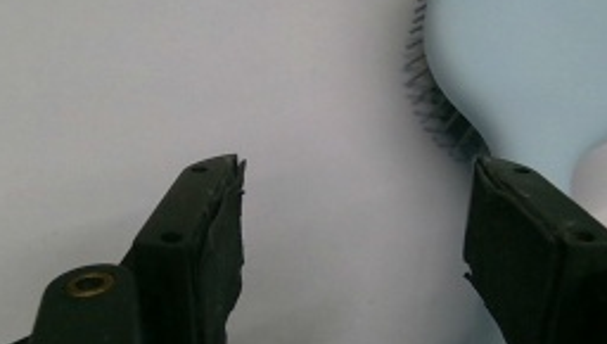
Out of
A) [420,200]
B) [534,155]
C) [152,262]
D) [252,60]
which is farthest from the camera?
[252,60]

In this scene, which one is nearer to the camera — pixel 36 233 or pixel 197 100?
pixel 36 233

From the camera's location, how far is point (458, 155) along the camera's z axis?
17.0 centimetres

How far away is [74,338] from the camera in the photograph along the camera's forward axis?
0.061 meters

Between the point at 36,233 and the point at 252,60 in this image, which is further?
the point at 252,60

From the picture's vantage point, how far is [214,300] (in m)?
0.083

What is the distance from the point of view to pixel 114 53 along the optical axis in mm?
175

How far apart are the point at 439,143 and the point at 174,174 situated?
86 millimetres

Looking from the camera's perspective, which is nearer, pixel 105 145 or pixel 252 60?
pixel 105 145

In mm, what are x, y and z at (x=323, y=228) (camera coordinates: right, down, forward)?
(6, 17, 150)

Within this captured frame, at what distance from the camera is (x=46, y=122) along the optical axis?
0.157 m

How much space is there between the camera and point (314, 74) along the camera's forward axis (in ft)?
0.593

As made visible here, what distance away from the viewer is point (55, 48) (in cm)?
17.2

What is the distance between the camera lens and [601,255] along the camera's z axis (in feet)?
0.239

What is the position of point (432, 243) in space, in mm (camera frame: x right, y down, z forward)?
(39, 21, 152)

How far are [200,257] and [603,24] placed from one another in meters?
0.144

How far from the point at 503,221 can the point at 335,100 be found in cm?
9.6

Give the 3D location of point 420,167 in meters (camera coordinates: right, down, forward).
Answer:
(0.038, -0.001, 0.166)

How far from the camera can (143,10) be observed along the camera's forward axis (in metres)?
0.186

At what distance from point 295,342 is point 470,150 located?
0.088 meters

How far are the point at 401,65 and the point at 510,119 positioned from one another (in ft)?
0.190

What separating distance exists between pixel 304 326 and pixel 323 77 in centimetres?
8.7

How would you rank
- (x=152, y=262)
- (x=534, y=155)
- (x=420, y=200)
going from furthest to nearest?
(x=420, y=200) > (x=534, y=155) > (x=152, y=262)
